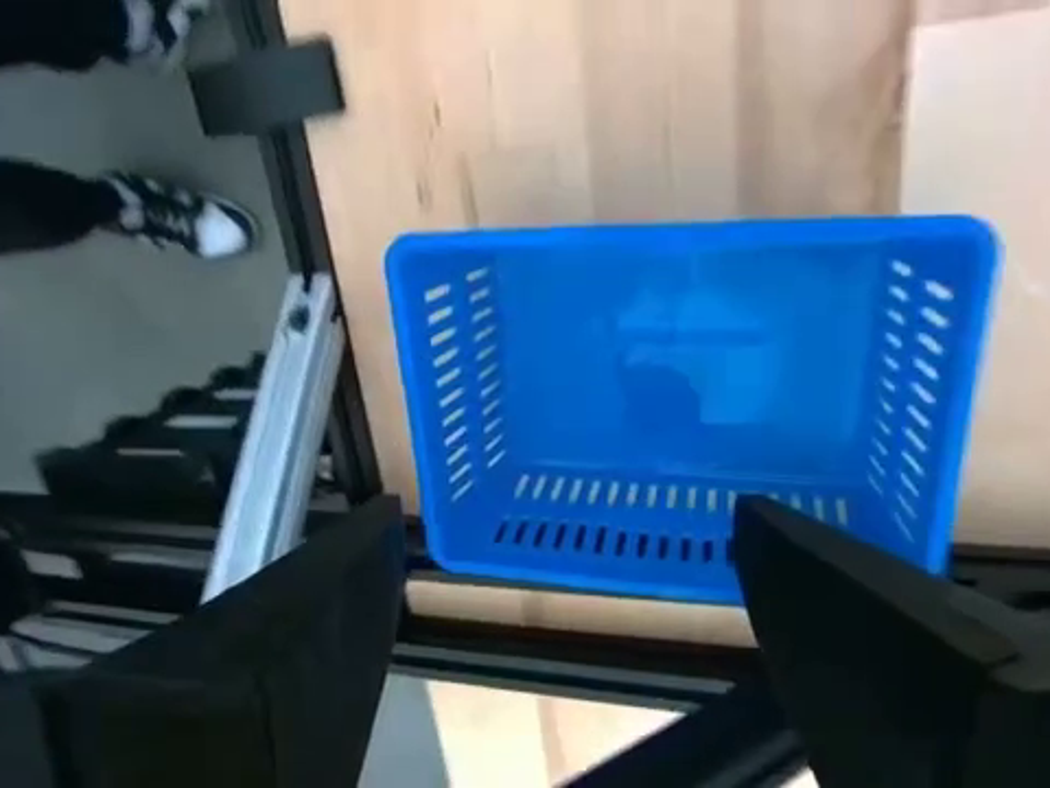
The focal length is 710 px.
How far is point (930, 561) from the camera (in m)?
0.189
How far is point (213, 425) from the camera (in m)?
0.393
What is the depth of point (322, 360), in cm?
28.2
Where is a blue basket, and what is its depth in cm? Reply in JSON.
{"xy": [670, 368], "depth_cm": 25.0}
